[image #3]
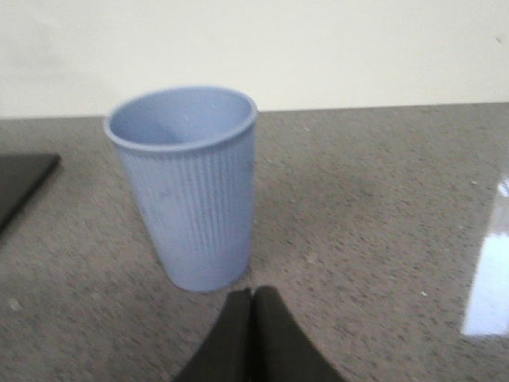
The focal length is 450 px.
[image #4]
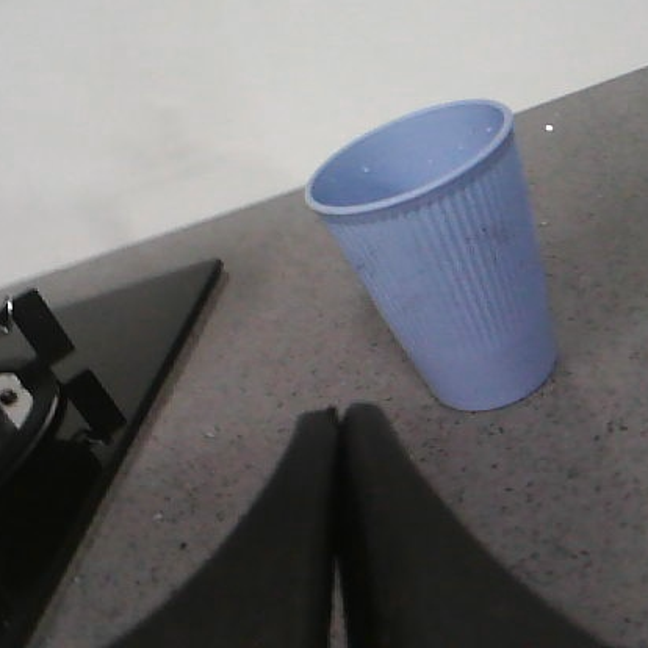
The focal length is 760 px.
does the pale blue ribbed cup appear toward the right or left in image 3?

left

